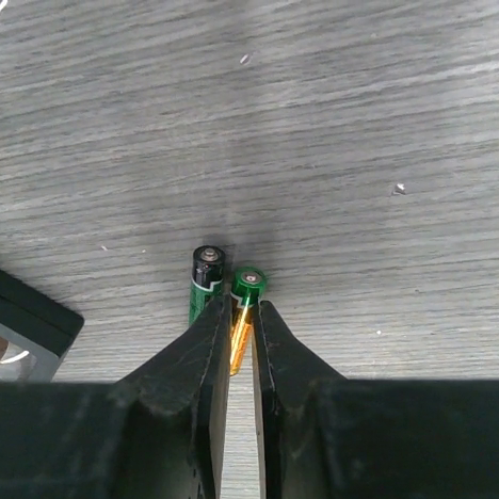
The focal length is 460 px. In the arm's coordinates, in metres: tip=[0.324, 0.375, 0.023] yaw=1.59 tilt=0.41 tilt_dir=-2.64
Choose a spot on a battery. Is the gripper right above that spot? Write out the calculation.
Battery: pixel (208, 266)
Going straight down, the gripper lands at: (240, 308)
Error right in the picture ≈ -0.010 m
Error up in the picture ≈ 0.015 m
Picture right, in the arm's axes = (cos(yaw), sin(yaw)) = (cos(1.59), sin(1.59)) = (-0.019, 1.000)
Picture up, in the arm's axes = (-sin(yaw), cos(yaw)) = (-1.000, -0.019)
Move = error right × picture right + error up × picture up = -0.010 × (-0.019, 1.000) + 0.015 × (-1.000, -0.019) = (-0.015, -0.010) m
Target = tip + move = (0.324, 0.375) + (-0.015, -0.010) = (0.309, 0.365) m
Distance to move = √((-0.015)² + (-0.010)²) = 0.018 m
Lined up (within 0.02 m)? 0.018 < 0.02, so yes
